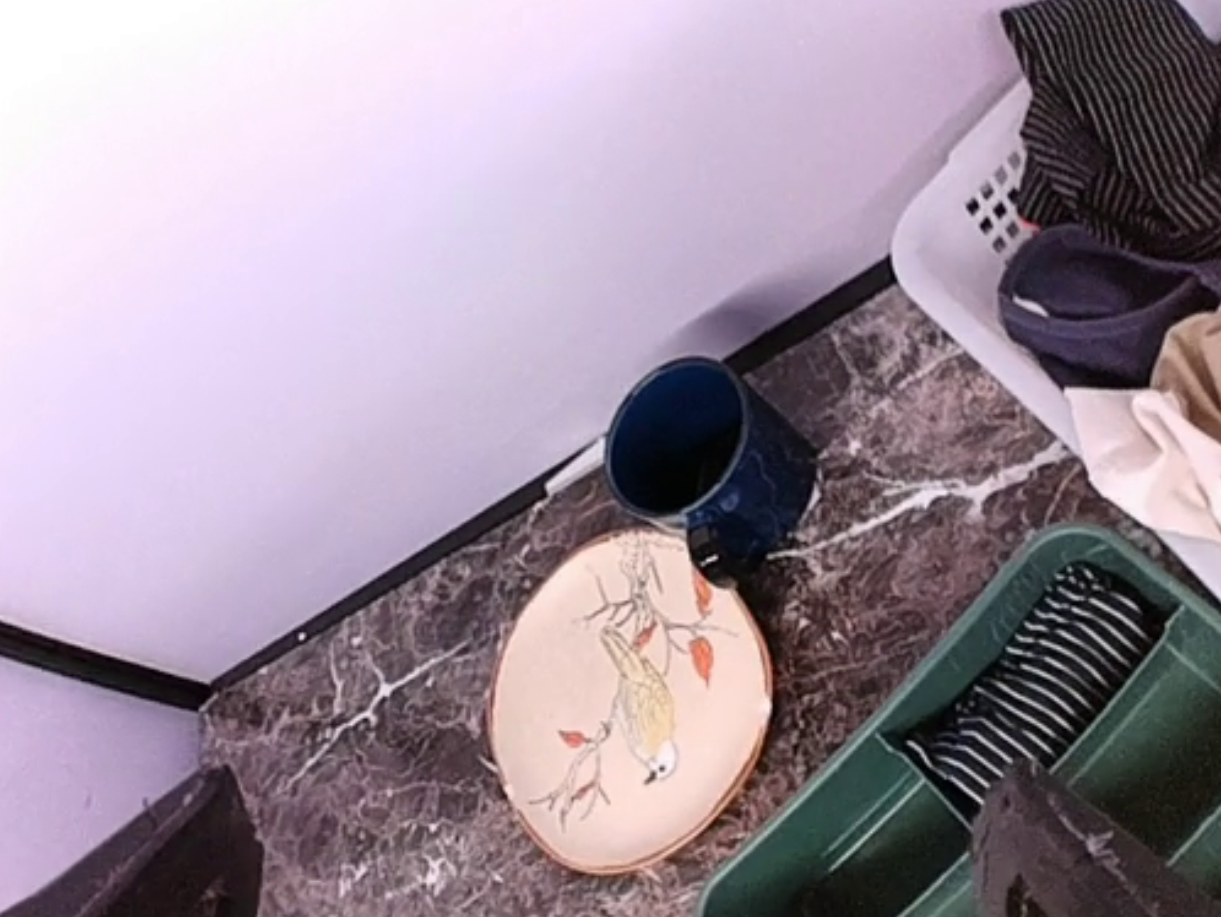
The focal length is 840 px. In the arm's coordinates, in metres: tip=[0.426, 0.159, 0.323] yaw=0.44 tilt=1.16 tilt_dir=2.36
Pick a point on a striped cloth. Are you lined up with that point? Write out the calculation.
Striped cloth: at (1089, 631)
Spot straight below the gripper: (1052, 857)
Offset right in the picture: about 0.039 m
Offset up in the picture: about 0.083 m
Picture right, in the arm's axes = (cos(yaw), sin(yaw)) = (cos(0.44), sin(0.44)) = (0.905, 0.426)
Picture up, in the arm's axes = (-sin(yaw), cos(yaw)) = (-0.426, 0.905)
Move = offset right * picture right + offset up * picture up = 0.039 * (0.905, 0.426) + 0.083 * (-0.426, 0.905) = (0.000, 0.092) m
Goal = tip + move = (0.426, 0.159) + (0.000, 0.092) = (0.426, 0.251) m
Distance to move = sqrt(0.000^2 + 0.092^2) = 0.092 m
Lined up (within 0.02 m)? 0.092 >= 0.02, so no
